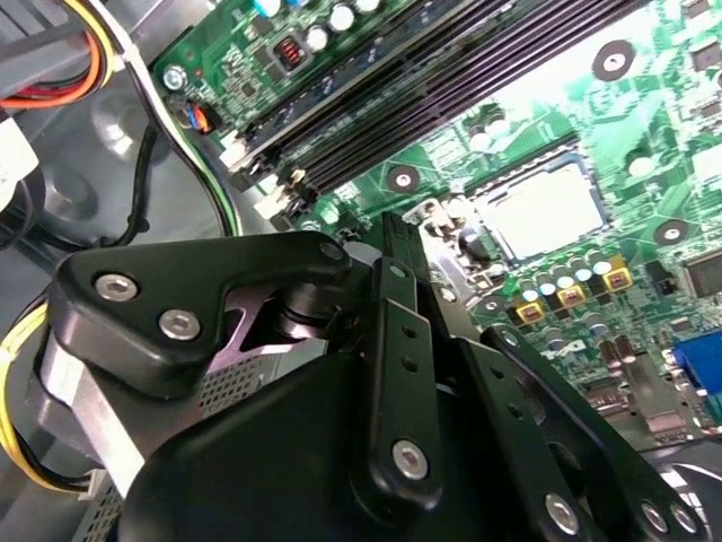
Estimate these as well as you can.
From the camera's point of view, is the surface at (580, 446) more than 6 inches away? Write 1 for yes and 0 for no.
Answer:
0
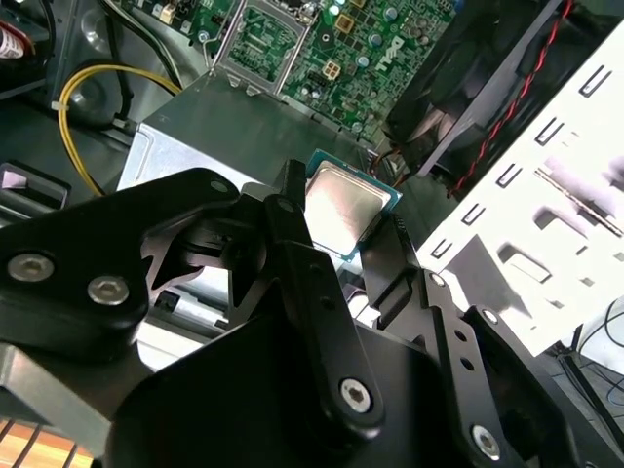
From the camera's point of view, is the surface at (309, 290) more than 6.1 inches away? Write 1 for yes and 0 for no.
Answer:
0
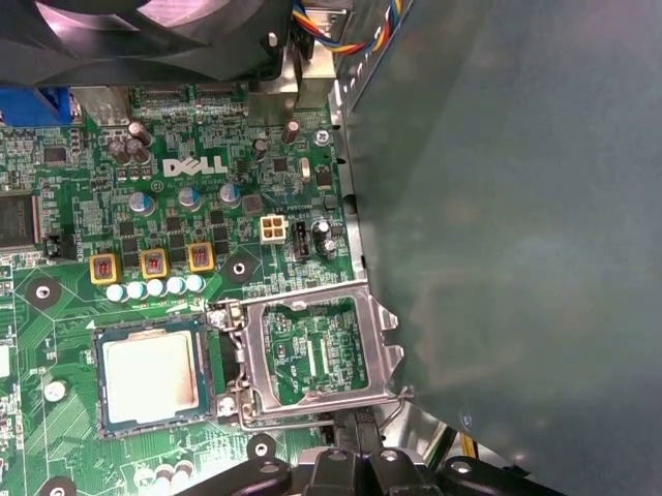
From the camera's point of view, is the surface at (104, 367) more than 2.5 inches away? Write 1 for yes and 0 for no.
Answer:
1
